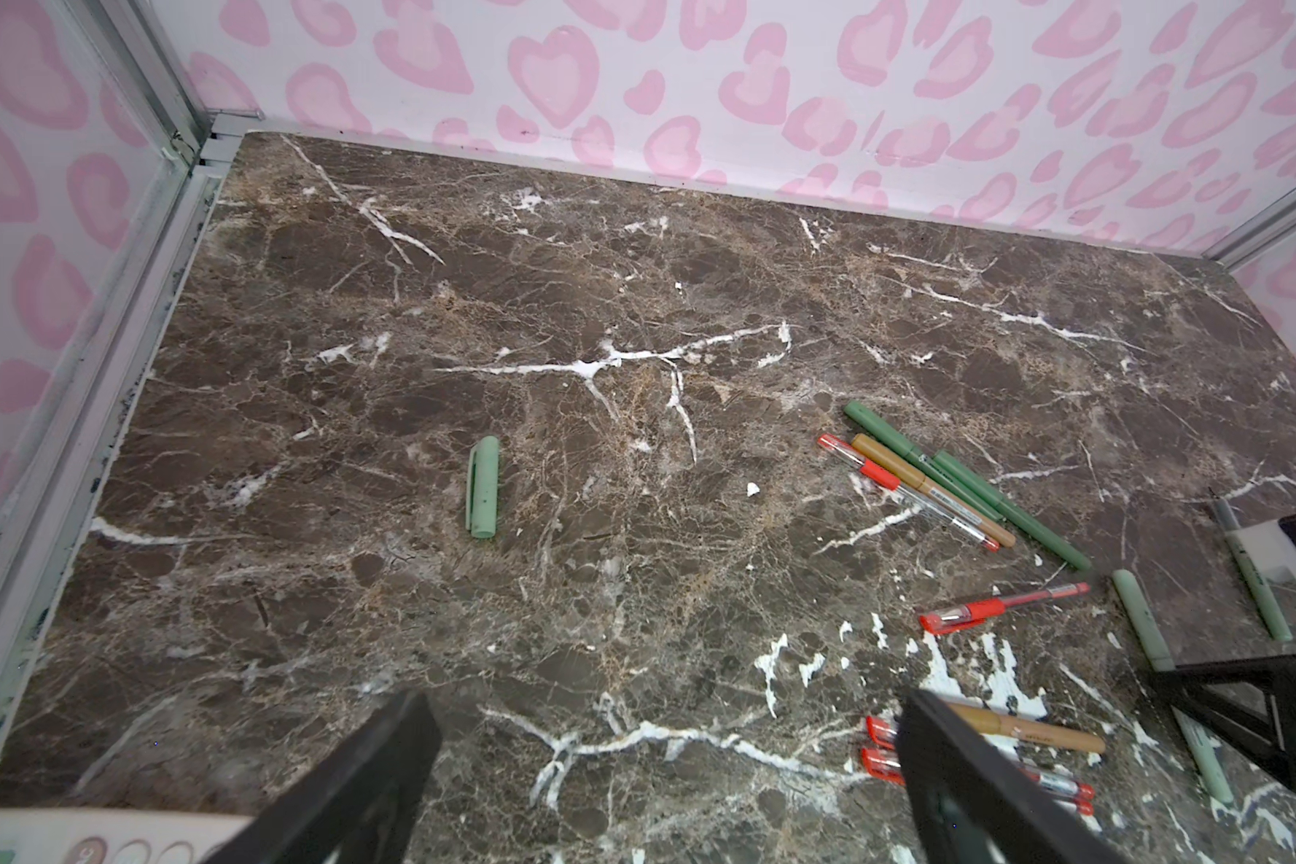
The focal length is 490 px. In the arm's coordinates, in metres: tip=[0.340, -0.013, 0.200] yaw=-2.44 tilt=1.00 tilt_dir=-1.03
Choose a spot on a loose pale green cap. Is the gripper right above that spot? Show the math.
Loose pale green cap: pixel (482, 488)
Going straight down, the gripper lands at: (580, 724)
Error right in the picture ≈ -0.066 m
Error up in the picture ≈ 0.115 m
Picture right, in the arm's axes = (cos(yaw), sin(yaw)) = (cos(-2.44), sin(-2.44)) = (-0.764, -0.645)
Picture up, in the arm's axes = (-sin(yaw), cos(yaw)) = (0.645, -0.764)
Move = error right × picture right + error up × picture up = -0.066 × (-0.764, -0.645) + 0.115 × (0.645, -0.764) = (0.125, -0.045) m
New position = tip + move = (0.340, -0.013) + (0.125, -0.045) = (0.465, -0.058) m
Length of the move = √(0.125² + (-0.045)²) = 0.133 m
Lined up (within 0.02 m)? 0.133 ≥ 0.02, so no
